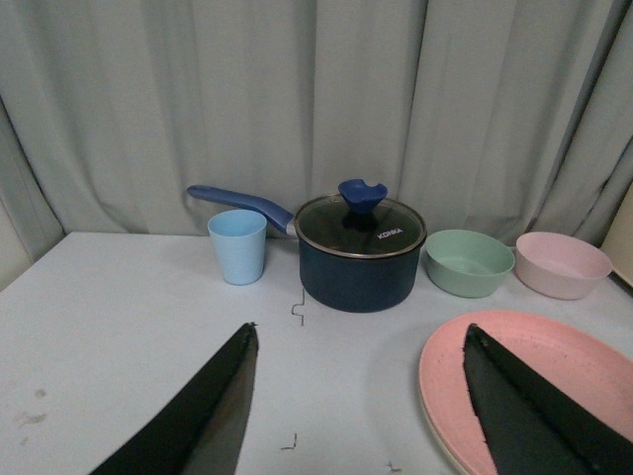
| depth offset the spot at pixel x=471, y=117 relative to the spot at pixel x=385, y=369 | 90 millimeters |
| Euclidean distance the spot at pixel x=273, y=200 to the spot at pixel x=23, y=310 | 355 millimeters |
| the spot at pixel x=273, y=200 camera range | 593 millimeters |
| less depth (the spot at pixel x=465, y=229 vs the spot at pixel x=23, y=310) | The spot at pixel x=23, y=310 |
